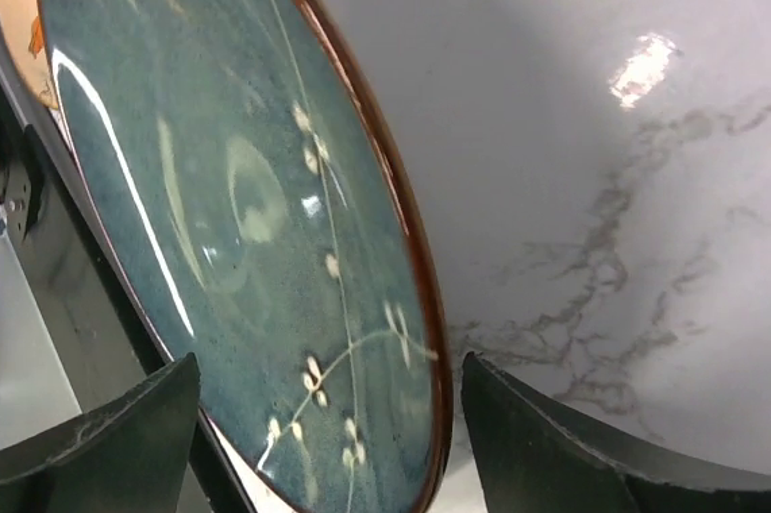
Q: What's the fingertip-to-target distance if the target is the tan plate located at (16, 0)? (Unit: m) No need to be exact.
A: 0.32 metres
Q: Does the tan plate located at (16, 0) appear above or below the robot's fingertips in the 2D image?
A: Above
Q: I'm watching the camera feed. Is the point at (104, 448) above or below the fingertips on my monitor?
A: Below
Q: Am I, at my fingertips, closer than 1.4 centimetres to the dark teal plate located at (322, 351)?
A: No
